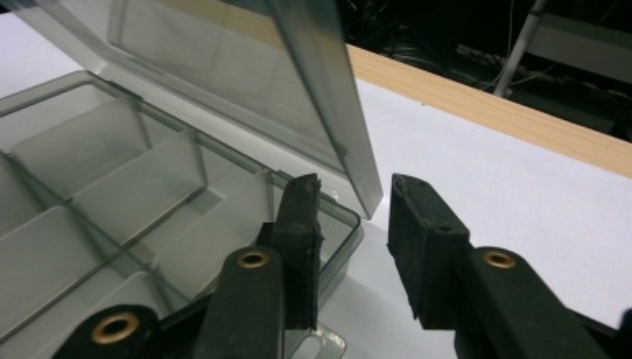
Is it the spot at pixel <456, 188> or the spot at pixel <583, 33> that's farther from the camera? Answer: spot at pixel <583, 33>
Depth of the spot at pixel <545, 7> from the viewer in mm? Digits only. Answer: 1212
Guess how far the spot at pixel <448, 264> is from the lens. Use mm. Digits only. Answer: 76
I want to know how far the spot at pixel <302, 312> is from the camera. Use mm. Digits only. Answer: 80
